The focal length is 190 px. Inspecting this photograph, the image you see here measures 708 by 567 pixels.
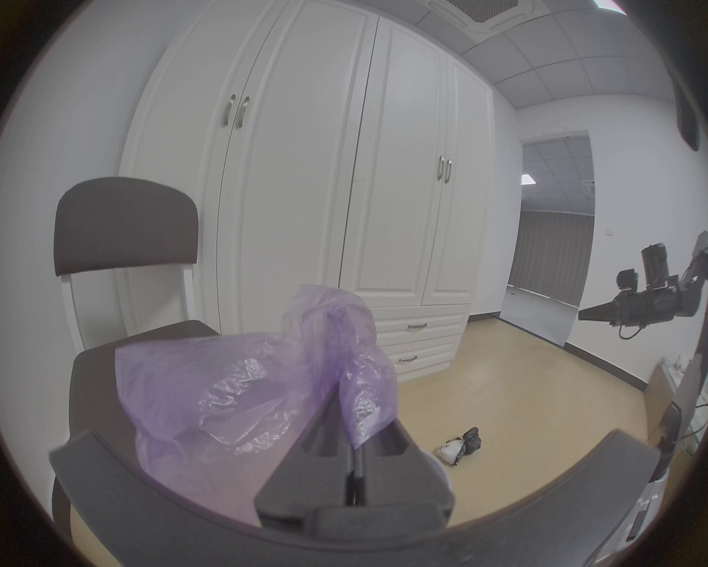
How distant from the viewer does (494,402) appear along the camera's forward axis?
0.774 metres

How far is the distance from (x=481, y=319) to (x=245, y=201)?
257.3 centimetres

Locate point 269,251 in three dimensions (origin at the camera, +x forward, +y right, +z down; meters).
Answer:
(0.551, -0.259, -0.098)

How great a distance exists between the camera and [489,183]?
2.674ft

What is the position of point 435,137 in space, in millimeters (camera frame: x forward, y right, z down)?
(639, 342, -610)

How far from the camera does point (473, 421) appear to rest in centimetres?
66.9

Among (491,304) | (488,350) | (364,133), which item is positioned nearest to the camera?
(364,133)

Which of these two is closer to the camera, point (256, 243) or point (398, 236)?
point (256, 243)

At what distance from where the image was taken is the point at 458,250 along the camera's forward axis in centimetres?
83.9

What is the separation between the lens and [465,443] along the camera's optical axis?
495 millimetres

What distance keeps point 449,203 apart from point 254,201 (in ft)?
2.503

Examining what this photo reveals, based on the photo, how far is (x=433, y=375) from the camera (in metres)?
1.019

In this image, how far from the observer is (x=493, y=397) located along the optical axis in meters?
0.810

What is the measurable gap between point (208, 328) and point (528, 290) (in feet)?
23.920

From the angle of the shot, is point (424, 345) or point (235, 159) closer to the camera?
point (235, 159)

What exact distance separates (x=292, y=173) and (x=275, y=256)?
261 millimetres

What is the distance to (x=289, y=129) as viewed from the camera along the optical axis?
465 millimetres

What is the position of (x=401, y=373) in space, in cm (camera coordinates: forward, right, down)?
(91.6, 24.4, 46.2)

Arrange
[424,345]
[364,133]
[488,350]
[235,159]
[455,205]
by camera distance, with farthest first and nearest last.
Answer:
[488,350] > [424,345] > [455,205] > [364,133] > [235,159]

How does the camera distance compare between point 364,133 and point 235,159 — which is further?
point 364,133

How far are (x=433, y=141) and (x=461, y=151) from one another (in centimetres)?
18.3

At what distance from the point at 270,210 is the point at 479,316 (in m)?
2.403

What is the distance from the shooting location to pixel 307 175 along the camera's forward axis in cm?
52.9
